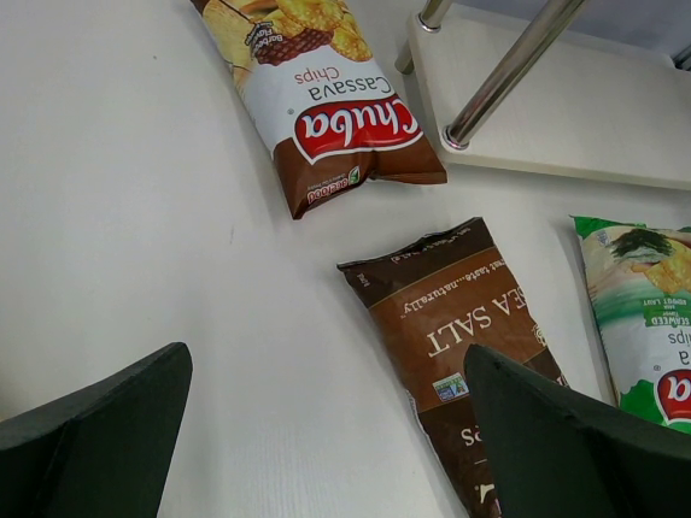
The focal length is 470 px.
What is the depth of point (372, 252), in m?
0.465
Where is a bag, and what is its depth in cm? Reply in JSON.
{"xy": [333, 123], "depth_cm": 41.6}
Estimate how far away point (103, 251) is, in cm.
38.3
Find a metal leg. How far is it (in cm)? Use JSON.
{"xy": [513, 66], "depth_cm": 38.0}
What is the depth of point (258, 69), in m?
0.431
